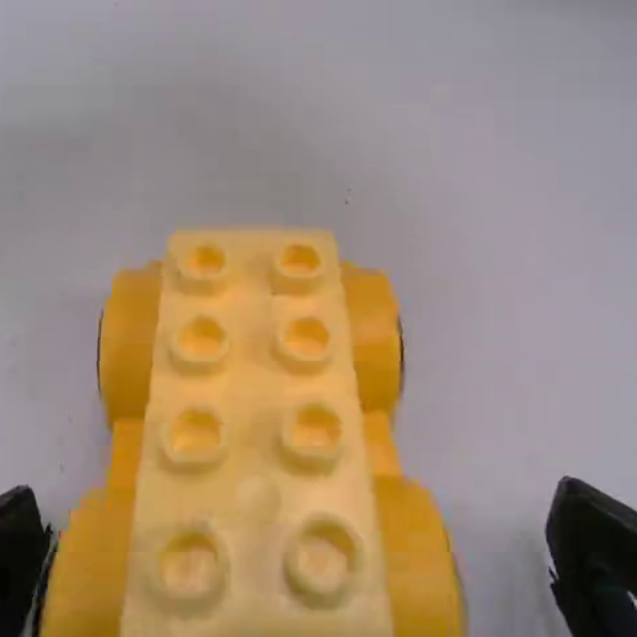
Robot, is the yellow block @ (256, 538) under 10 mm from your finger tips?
No
